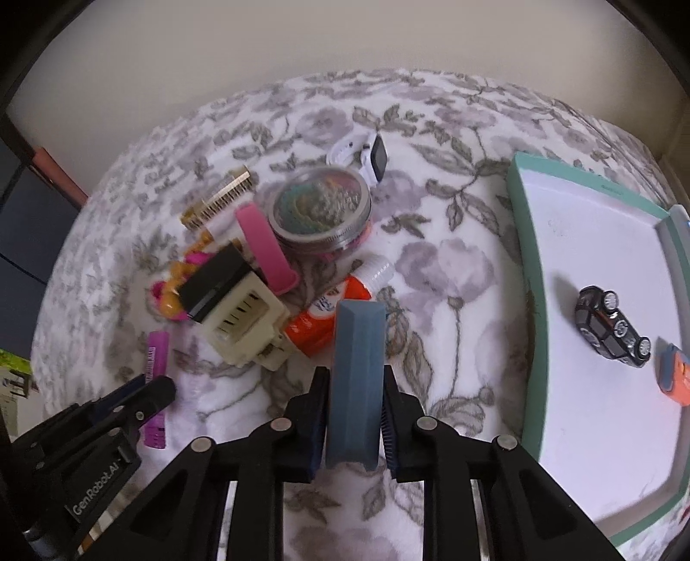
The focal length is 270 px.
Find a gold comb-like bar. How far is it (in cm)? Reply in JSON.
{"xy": [218, 203], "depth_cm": 21.6}
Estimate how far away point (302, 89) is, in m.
0.296
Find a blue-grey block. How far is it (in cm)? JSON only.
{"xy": [356, 380], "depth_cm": 9.0}
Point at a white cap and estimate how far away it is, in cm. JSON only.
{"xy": [373, 273], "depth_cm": 15.8}
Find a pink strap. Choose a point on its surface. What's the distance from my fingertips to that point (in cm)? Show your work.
Where the fingertips would meet: at (352, 377), depth ≈ 12.9 cm
Pink strap: at (265, 250), depth ≈ 14.4 cm
Forward = object depth - fingertip depth = 14.4 - 12.9 = 1.5 cm
Right of the fingertips ≈ -4.9 cm
Down from the fingertips ≈ -6.7 cm
Straight-line distance = sqrt(forward^2 + right^2 + down^2) = sqrt(1.5^2 + (-4.9)^2 + (-6.7)^2) = 8.4 cm
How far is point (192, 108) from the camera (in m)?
0.396
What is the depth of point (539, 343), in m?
0.116
